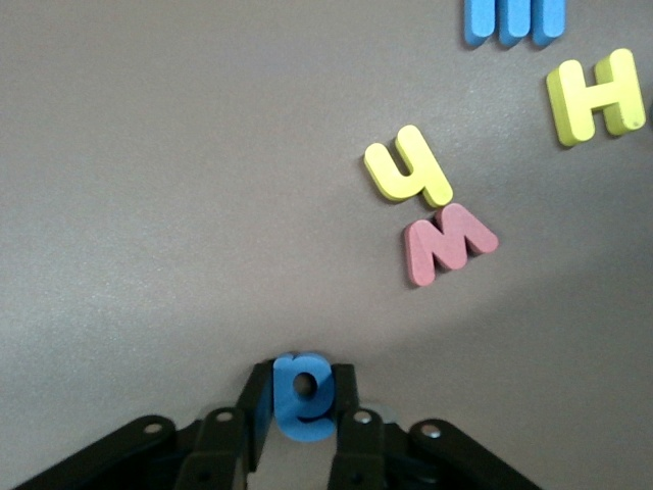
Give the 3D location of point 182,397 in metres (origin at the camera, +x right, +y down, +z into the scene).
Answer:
(-0.059, 0.059, 0.157)

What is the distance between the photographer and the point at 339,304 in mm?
158

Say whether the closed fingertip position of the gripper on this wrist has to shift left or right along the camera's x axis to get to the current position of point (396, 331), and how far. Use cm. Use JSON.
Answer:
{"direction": "right", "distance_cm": 3.7}

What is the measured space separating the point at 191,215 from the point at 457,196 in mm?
106

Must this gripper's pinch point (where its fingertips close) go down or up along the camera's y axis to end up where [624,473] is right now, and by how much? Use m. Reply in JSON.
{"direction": "down", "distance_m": 0.028}

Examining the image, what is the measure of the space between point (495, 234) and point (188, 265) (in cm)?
12.3

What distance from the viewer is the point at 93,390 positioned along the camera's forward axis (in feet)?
0.512

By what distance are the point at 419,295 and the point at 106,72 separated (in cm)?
15.3

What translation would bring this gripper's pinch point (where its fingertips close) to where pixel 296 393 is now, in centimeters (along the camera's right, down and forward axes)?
(-0.2, -0.7, -1.4)

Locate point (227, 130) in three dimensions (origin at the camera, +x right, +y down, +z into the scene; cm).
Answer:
(-4.1, -4.7, 15.6)

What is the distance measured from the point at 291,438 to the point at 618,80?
0.190 m

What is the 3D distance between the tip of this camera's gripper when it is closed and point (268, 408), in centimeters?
2.0

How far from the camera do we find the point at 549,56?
6.25 inches

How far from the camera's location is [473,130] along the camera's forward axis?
158 millimetres

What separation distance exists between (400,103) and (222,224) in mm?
85

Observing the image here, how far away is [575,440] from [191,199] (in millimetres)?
183

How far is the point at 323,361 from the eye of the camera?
0.490 ft

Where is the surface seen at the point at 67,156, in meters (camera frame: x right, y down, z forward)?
(-0.104, -0.037, 0.155)

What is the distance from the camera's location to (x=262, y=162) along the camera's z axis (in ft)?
0.514

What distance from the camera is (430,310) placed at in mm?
158

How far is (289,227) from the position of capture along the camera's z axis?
0.515ft

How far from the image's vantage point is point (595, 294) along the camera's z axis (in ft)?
0.523
